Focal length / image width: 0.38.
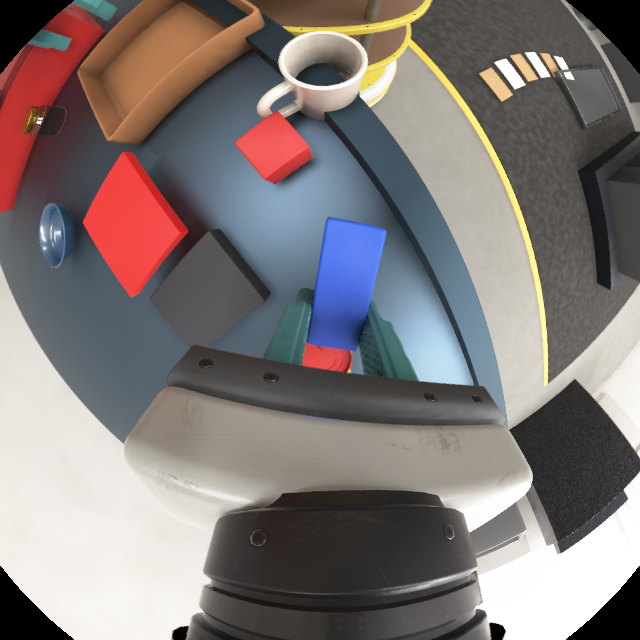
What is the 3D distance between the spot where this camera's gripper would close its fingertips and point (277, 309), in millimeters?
124

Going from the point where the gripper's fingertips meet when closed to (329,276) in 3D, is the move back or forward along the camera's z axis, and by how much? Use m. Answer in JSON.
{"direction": "back", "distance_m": 0.045}

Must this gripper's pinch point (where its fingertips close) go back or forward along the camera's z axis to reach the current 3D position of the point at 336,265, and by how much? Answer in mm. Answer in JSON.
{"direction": "back", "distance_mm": 48}

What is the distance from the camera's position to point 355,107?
16.6cm

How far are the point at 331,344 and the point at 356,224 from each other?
7.8 cm

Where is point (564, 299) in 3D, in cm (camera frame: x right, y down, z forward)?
(179.5, -15.1, 113.3)

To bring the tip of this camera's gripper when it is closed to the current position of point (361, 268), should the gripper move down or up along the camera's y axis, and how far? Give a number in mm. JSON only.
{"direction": "up", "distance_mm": 21}

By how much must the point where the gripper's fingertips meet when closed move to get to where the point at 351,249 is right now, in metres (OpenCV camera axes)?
(0.006, -0.031, -0.053)

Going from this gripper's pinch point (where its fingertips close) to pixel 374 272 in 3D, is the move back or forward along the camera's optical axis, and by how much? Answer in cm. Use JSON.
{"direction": "back", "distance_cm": 4.7}

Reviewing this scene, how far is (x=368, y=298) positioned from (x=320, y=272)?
33mm

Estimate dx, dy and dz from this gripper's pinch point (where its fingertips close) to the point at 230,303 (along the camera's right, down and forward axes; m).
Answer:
(-0.111, -0.009, 0.073)

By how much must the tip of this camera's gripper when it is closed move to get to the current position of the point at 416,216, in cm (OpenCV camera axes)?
(8.3, -9.2, 2.5)

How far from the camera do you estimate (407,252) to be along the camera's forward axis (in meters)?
0.255

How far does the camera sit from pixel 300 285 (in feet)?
0.911

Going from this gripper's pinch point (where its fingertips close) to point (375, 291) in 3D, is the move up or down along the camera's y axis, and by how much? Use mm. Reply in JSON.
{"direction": "up", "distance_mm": 24}

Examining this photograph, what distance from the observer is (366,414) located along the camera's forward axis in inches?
2.39

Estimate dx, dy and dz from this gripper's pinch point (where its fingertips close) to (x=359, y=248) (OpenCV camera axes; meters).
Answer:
(0.011, -0.031, -0.053)

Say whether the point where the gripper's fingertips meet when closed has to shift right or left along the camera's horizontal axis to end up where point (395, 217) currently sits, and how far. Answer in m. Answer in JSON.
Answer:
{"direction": "right", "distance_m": 0.070}

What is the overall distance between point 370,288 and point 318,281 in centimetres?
3.1

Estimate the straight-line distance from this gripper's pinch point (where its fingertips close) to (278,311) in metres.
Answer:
0.124
